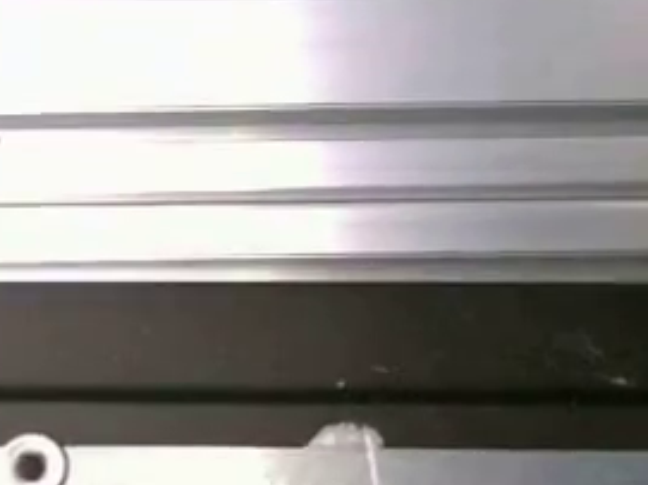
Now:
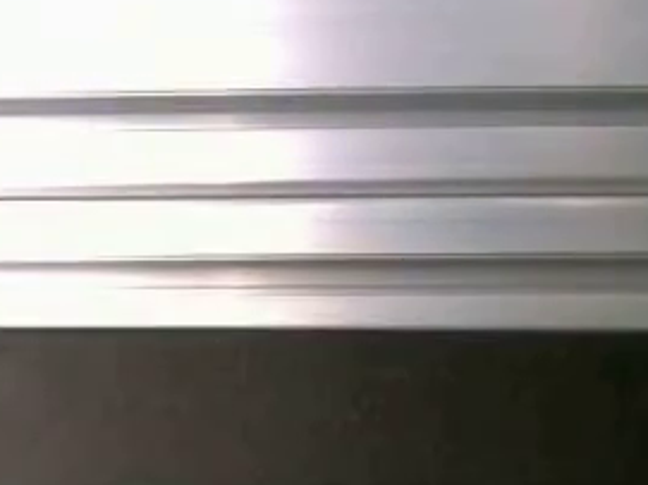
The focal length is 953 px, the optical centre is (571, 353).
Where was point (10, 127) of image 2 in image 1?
[185, 138]
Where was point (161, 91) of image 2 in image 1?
[324, 105]
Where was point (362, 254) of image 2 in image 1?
[507, 252]
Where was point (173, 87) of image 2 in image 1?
[335, 101]
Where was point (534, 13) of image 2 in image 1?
out of view
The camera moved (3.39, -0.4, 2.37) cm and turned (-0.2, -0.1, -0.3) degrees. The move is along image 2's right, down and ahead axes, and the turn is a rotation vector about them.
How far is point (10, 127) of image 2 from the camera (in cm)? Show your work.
Match in image 1: (185, 138)
Lens distortion: too large to triangulate
Estimated depth ≈ 23.0 cm
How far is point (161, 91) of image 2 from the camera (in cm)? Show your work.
Match in image 1: (324, 105)
Lens distortion: small
Without the rotation = (324, 105) rotated by (0.2, 0.1, 0.3) degrees = (327, 100)
Shift in x = 327 - 161 = 166 px
Pixels from centre = 327 - 571 = -244 px
Depth = (focal length · move right - pixels from centre · move ahead) / shift = (953 · 3.39 - (-244) · 2.37) / 166 = (3230.67 - (-578.28)) / 166 = 3808.95 / 166 = 22.9 cm
